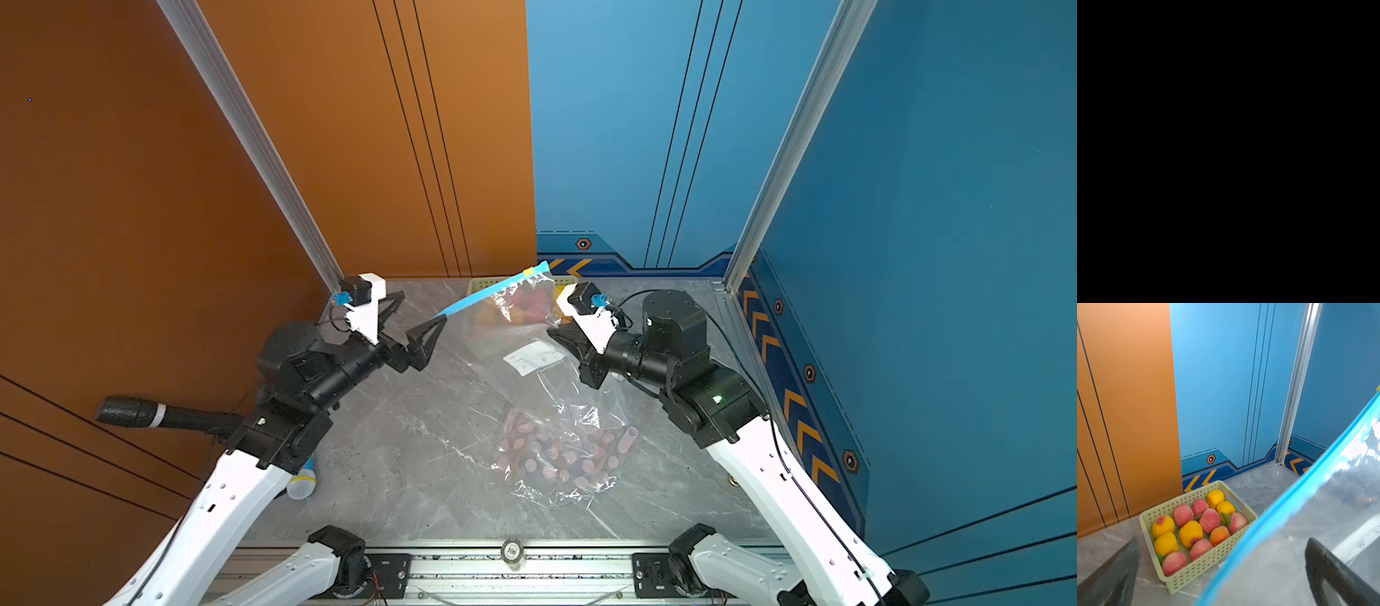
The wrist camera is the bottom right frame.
(1) How far to go forward till I'm level with the pale green perforated plastic basket at pixel (1197, 567)?
Solution: 18.7 cm
(2) How much do I need to move up or down, in my own frame, to center the gripper on the pale green perforated plastic basket at pixel (1197, 567)?
Solution: down by 33.3 cm
(3) The pale green perforated plastic basket at pixel (1197, 567) - right of the hand or not?
Solution: no
